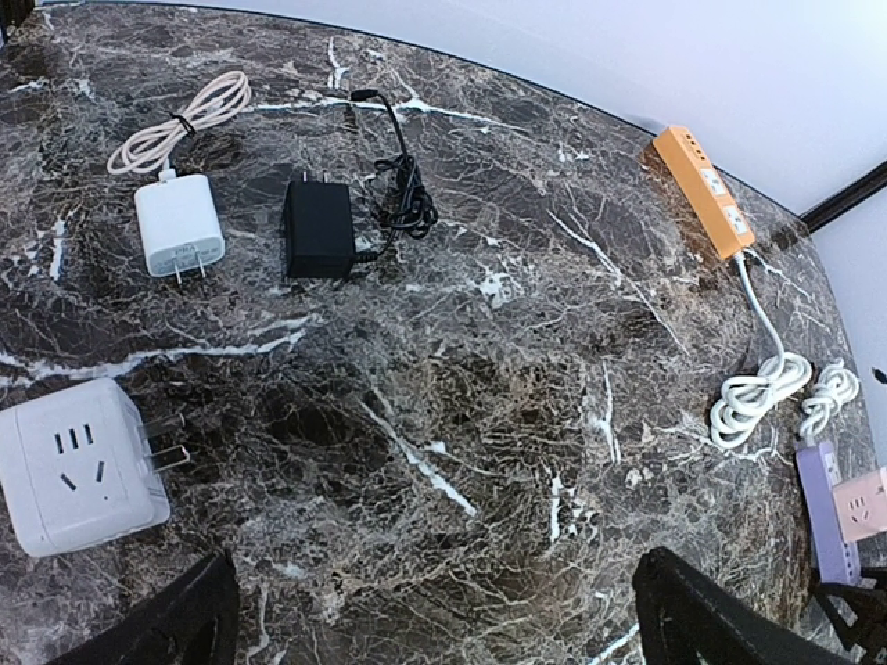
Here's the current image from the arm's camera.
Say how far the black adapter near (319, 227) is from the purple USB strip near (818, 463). 50.9 cm.
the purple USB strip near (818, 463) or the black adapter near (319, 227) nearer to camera The black adapter.
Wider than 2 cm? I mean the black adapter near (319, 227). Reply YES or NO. YES.
